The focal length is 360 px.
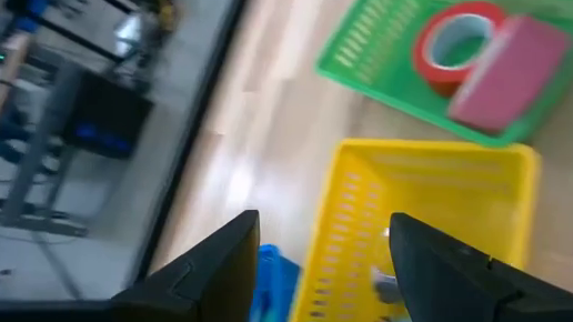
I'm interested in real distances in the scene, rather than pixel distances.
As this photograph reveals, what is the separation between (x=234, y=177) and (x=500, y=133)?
269mm

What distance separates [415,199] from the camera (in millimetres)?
248

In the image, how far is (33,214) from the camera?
2.56 metres

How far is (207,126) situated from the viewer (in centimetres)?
46.1

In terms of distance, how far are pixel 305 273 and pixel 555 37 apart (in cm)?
18.7

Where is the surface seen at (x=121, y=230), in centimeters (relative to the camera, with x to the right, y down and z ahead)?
(-103.8, 43.8, 226.6)

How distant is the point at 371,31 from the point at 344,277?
190 millimetres

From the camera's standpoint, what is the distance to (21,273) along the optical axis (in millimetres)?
3063

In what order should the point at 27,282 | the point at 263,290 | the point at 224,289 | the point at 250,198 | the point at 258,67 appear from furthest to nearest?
the point at 27,282 > the point at 258,67 > the point at 250,198 > the point at 263,290 > the point at 224,289

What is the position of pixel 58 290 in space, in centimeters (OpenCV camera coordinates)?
(-165.0, 93.7, 259.2)

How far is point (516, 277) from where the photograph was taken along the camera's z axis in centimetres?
6.5

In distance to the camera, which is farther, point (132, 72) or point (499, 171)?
point (132, 72)

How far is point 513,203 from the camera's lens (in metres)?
0.21

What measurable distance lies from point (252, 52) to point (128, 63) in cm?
257.6

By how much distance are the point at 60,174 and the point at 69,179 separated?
0.39m

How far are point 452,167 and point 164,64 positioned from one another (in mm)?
2635

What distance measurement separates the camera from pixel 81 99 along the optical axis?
2.16 metres

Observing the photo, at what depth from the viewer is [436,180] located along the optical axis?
0.746 ft

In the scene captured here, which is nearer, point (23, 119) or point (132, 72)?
point (23, 119)

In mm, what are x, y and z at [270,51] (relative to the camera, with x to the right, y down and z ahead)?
(-19, -128, 421)

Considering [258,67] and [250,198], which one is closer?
[250,198]

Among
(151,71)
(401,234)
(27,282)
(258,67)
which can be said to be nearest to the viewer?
(401,234)

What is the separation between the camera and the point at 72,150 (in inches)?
104.15
